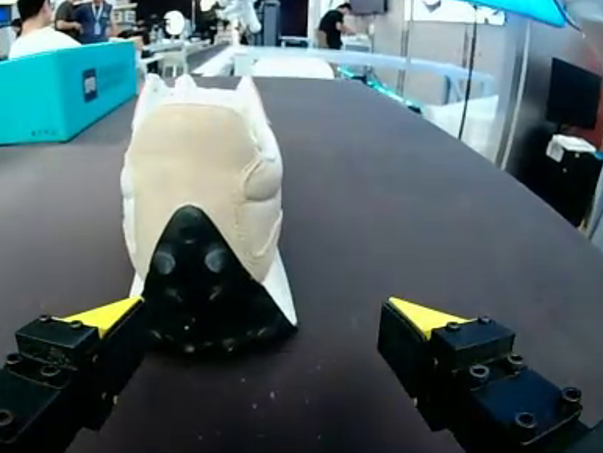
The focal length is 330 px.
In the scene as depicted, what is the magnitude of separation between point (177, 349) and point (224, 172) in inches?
3.69

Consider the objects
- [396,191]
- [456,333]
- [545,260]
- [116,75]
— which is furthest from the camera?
[116,75]

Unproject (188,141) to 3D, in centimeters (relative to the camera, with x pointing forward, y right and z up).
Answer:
(11.8, -4.3, 3.2)

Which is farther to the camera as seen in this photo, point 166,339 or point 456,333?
point 166,339

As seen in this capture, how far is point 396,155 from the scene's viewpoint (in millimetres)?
427

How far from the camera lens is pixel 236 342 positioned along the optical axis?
154mm

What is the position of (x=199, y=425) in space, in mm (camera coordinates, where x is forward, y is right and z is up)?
(124, -42, -91)

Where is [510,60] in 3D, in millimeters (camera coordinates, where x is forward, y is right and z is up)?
(1416, 1212, 865)

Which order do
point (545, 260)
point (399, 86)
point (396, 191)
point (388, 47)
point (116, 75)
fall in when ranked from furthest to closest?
point (388, 47), point (399, 86), point (116, 75), point (396, 191), point (545, 260)

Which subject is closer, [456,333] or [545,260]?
[456,333]

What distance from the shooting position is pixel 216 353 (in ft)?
0.523

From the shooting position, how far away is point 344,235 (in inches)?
10.38

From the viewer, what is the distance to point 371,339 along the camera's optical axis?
177 millimetres

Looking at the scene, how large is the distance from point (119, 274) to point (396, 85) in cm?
473.1

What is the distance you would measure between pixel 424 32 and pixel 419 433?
4.818 metres

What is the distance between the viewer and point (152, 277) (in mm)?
127

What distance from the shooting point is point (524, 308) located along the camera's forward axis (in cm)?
19.5

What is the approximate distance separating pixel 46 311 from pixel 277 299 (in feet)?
0.472

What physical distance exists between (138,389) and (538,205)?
43.1 centimetres

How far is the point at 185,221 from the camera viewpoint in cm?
12.3

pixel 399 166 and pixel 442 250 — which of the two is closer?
pixel 442 250

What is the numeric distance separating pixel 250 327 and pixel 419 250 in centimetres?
15.6

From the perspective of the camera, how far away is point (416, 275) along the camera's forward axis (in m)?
0.225
